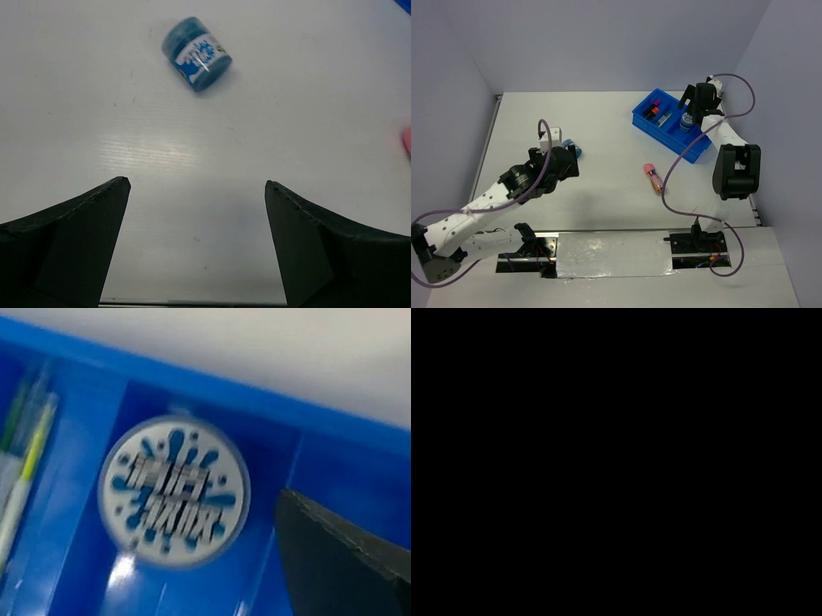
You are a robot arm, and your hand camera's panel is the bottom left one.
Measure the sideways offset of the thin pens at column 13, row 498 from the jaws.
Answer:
For the fingers to line up with the thin pens at column 13, row 498, the hand should shift 71 mm left.
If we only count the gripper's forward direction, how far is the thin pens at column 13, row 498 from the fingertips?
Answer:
Along the gripper's pointing direction, the thin pens at column 13, row 498 lies ahead of the fingertips by 75 mm.
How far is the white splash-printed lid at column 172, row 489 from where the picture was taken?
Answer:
In camera coordinates, the white splash-printed lid at column 172, row 489 has a depth of 208 mm.
